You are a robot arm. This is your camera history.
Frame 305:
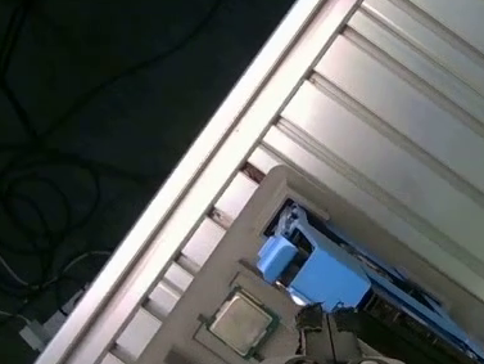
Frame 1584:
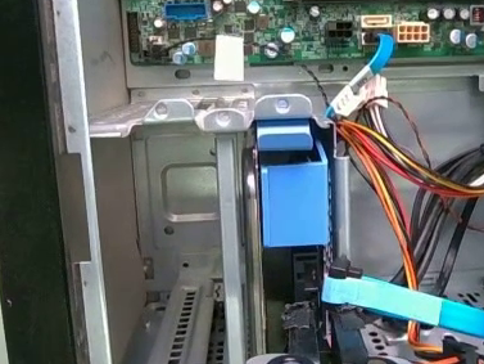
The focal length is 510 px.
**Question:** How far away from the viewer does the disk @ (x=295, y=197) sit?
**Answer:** 0.162 m

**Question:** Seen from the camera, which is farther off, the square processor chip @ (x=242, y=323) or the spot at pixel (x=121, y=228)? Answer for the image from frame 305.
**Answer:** The spot at pixel (x=121, y=228)

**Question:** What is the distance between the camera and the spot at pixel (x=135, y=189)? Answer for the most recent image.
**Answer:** 0.325 m

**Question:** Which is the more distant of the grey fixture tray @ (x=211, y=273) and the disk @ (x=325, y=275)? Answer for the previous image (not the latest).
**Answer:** The grey fixture tray

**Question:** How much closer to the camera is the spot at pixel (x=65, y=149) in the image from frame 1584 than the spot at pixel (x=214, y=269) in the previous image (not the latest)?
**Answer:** 0.208 m

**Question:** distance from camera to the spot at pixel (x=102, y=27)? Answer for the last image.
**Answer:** 0.247 m

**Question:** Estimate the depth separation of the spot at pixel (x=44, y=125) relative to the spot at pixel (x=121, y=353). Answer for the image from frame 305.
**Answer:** 0.840 m

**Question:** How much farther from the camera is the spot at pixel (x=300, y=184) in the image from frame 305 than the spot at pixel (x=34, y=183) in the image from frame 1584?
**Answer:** 0.205 m

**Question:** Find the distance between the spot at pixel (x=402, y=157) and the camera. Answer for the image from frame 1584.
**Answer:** 0.258 m

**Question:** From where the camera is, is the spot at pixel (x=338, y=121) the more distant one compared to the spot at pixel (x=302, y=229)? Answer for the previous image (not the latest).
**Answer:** Yes

